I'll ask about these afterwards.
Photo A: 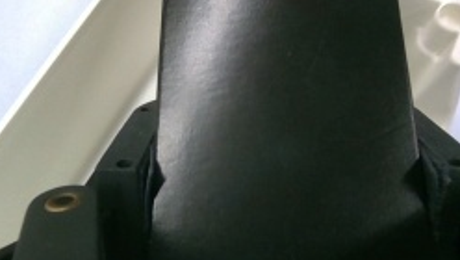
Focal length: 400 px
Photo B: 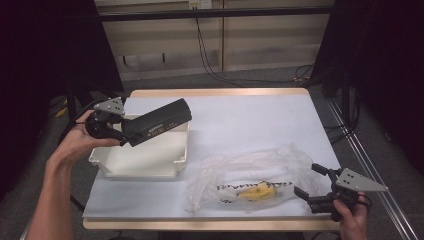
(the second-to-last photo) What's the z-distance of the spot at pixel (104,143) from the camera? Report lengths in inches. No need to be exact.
11 inches from the camera.
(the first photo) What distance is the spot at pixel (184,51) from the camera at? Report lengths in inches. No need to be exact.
Estimated at 3 inches.
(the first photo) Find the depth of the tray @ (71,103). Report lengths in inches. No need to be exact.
Somewhere near 10 inches.
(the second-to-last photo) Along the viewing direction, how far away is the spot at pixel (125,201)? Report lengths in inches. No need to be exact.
I'd say 3 inches.
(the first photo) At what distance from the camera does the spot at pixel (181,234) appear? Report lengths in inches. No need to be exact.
About 3 inches.
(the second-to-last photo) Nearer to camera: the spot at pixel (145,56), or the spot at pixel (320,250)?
The spot at pixel (320,250).
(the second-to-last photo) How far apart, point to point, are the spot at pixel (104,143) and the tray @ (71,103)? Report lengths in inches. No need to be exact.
I'd say 2 inches.
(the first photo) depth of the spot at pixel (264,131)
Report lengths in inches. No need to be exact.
The depth is 3 inches.
